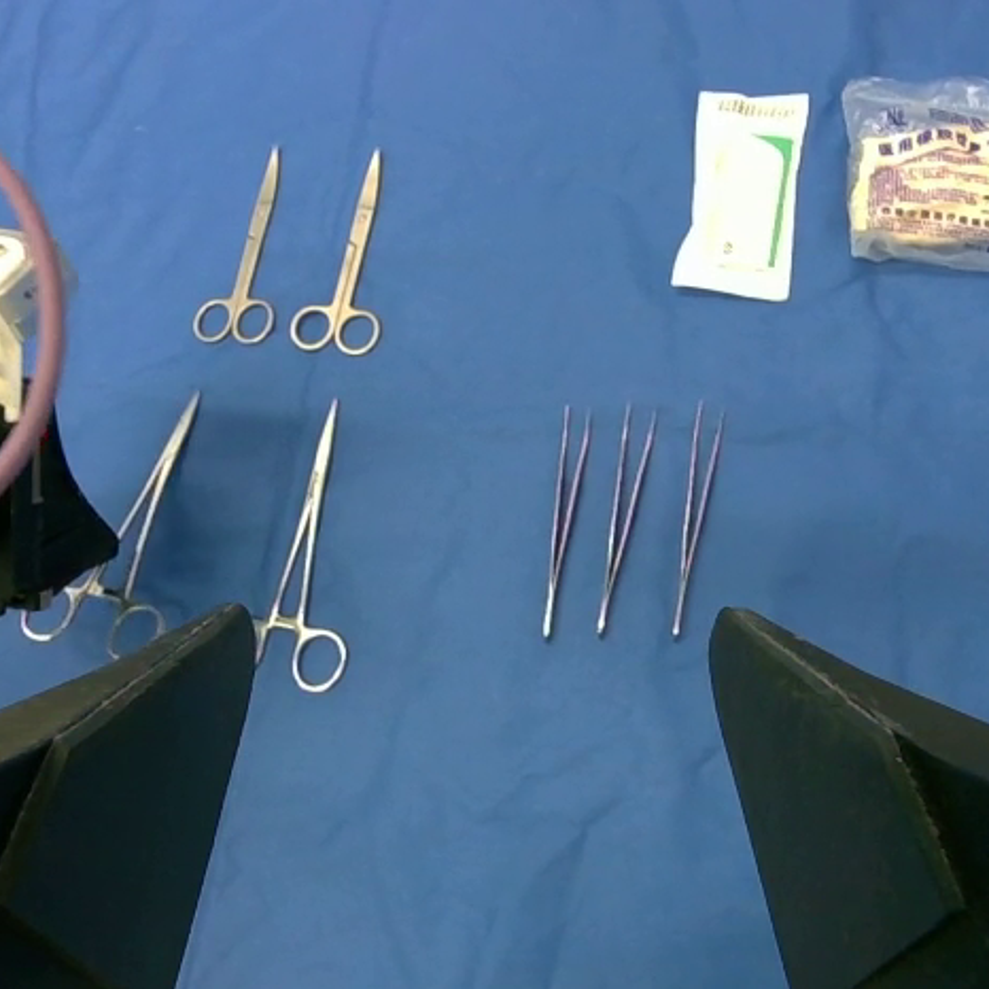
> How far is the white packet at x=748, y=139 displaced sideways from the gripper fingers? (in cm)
15.1 cm right
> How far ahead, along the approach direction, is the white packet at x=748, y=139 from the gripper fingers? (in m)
roughly 0.371 m
